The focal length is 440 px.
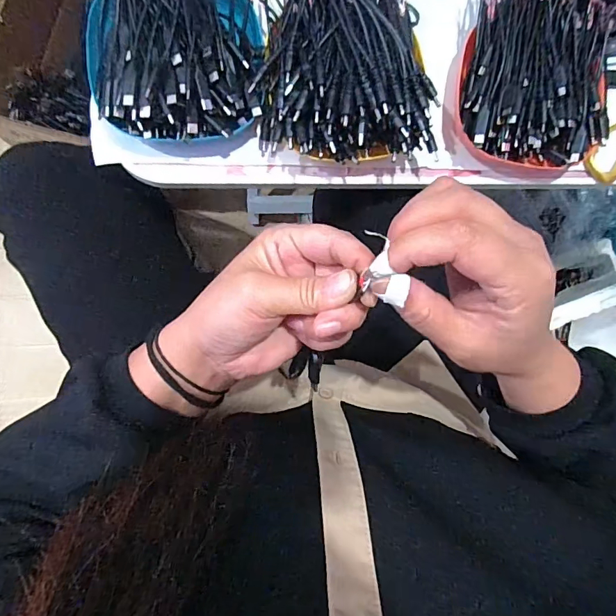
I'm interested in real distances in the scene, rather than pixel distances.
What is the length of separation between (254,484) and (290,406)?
0.215 feet

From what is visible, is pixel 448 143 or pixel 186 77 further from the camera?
pixel 448 143

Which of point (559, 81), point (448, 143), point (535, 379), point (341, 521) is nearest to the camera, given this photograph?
point (341, 521)

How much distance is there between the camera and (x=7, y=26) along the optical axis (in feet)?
2.083

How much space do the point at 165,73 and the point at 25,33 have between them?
0.518 meters

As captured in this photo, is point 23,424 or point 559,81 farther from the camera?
point 559,81

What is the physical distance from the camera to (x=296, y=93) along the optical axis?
1.100ft

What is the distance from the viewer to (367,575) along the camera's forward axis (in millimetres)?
210

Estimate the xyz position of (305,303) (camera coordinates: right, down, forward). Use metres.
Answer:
(-0.001, -0.002, 0.231)

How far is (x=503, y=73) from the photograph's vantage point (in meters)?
0.352

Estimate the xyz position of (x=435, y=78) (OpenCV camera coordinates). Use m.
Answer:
(0.122, -0.217, 0.408)

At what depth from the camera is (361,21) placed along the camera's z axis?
0.336 m

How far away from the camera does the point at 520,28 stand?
352mm

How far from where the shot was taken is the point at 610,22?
37.7cm

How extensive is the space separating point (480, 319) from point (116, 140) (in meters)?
0.329

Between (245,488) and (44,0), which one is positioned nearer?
(245,488)

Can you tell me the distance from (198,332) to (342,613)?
6.13 inches

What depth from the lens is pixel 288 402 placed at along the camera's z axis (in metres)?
0.363

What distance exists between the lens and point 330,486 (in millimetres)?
245

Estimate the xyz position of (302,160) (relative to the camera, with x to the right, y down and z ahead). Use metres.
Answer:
(-0.004, -0.131, 0.389)

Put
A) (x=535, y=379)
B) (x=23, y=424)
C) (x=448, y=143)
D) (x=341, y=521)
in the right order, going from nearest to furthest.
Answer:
(x=341, y=521) → (x=535, y=379) → (x=23, y=424) → (x=448, y=143)

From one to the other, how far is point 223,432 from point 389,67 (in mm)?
311

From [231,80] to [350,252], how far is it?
0.211 meters
